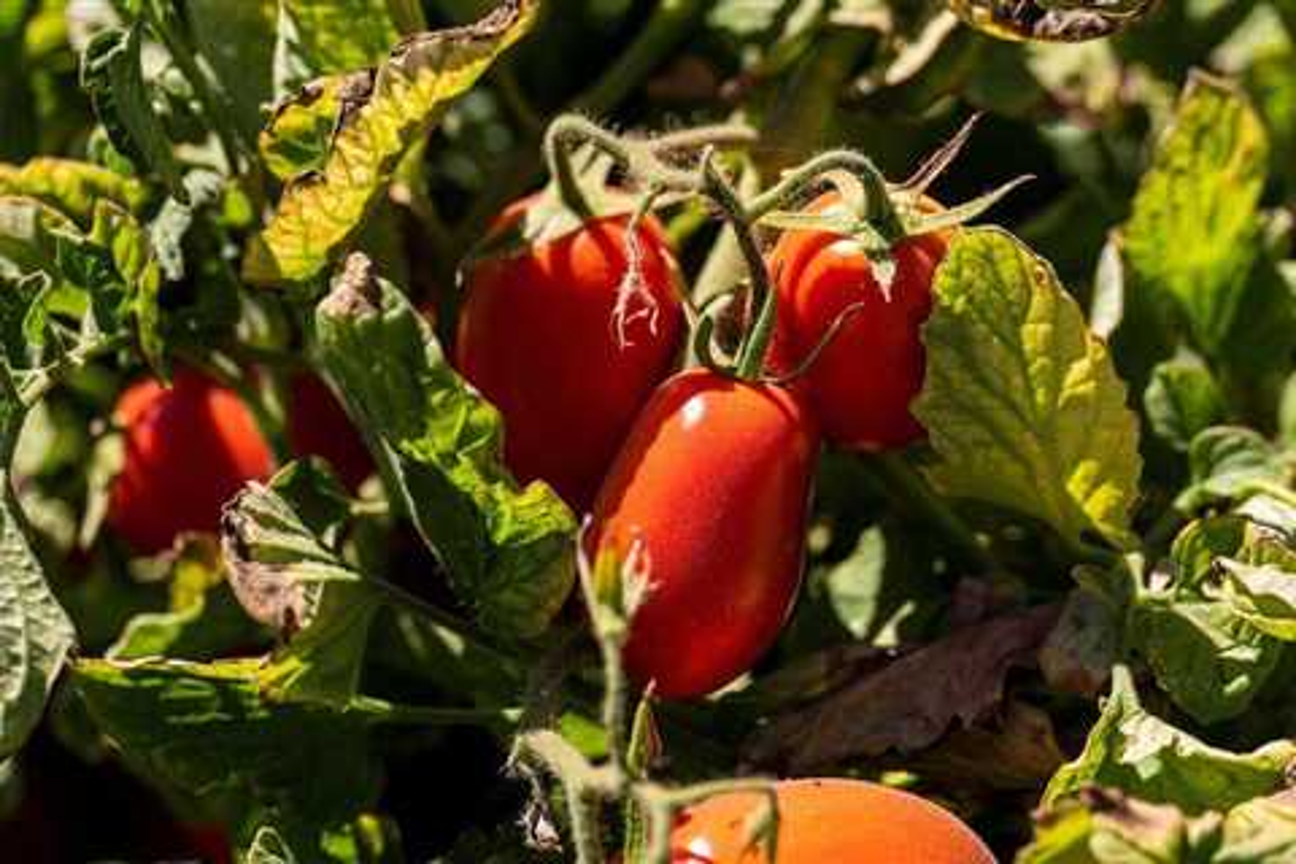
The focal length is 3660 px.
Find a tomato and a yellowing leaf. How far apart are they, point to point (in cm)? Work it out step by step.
Tomato: pixel (711, 525), depth ≈ 79.2 cm
Yellowing leaf: pixel (1024, 395), depth ≈ 84.3 cm
Gap in the image plane ≈ 7.8 cm
Depth gap = 84.3 - 79.2 = 5.1 cm
Straight-line distance = sqrt(gap in the image plane^2 + depth gap^2) = sqrt(7.8^2 + 5.1^2) = 9.3 cm
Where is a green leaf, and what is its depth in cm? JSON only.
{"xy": [444, 457], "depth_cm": 80.9}
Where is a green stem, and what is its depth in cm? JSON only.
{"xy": [754, 271], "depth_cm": 80.6}
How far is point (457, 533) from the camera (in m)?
0.824
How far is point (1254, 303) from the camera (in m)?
0.951
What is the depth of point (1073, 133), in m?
1.023
